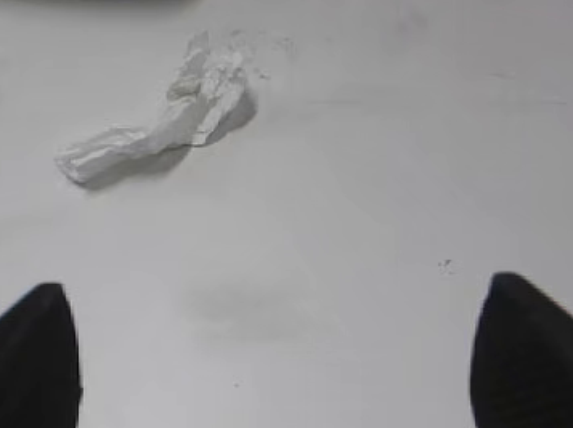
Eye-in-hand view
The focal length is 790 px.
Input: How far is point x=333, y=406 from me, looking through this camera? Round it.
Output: About 0.34m.
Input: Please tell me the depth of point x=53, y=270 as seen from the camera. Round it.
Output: About 0.39m.
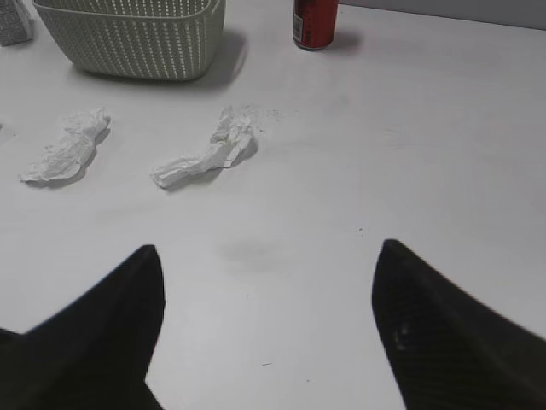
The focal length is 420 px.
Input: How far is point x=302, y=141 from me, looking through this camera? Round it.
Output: About 0.46m.
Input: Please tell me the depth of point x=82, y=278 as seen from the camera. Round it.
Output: About 0.35m.
